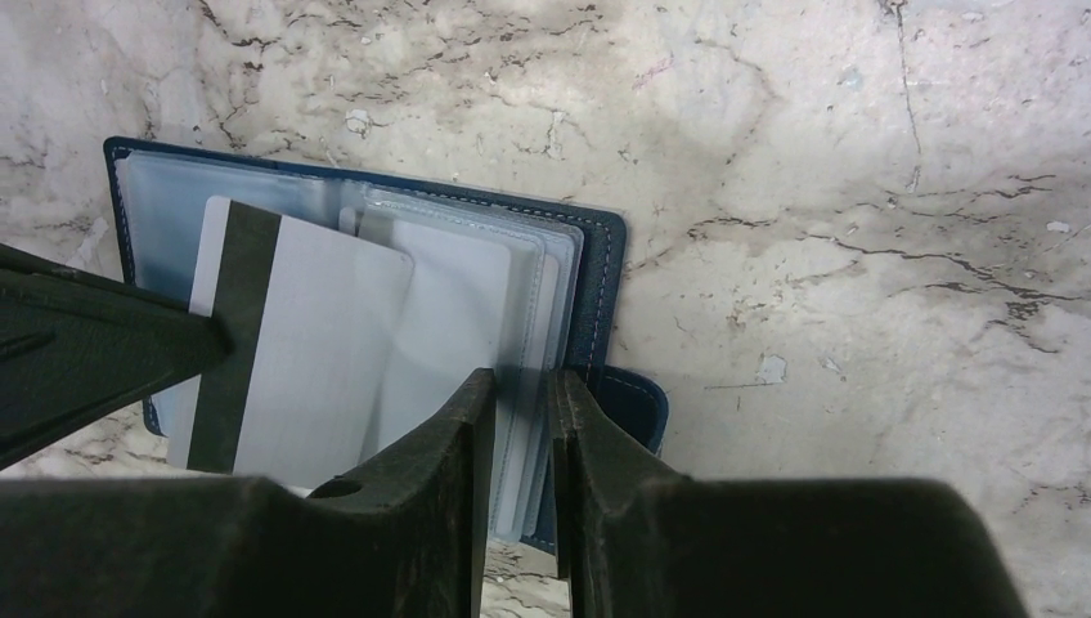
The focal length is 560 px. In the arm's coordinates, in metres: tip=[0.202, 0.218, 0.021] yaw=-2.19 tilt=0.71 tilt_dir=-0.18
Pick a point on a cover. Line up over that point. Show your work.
Cover: pixel (605, 259)
Going straight down, the gripper lands at: (525, 380)
Error right in the image ≈ 0.019 m
Error up in the image ≈ 0.032 m
Image right, in the arm's axes = (cos(yaw), sin(yaw)) = (cos(-2.19), sin(-2.19)) = (-0.580, -0.814)
Image up, in the arm's axes = (-sin(yaw), cos(yaw)) = (0.814, -0.580)
Move = error right × image right + error up × image up = 0.019 × (-0.580, -0.814) + 0.032 × (0.814, -0.580) = (0.015, -0.034) m
New position = tip + move = (0.202, 0.218) + (0.015, -0.034) = (0.217, 0.184) m
Length of the move = √(0.015² + (-0.034)²) = 0.037 m
Lined up before moving (within 0.02 m)? 0.037 ≥ 0.02, so no
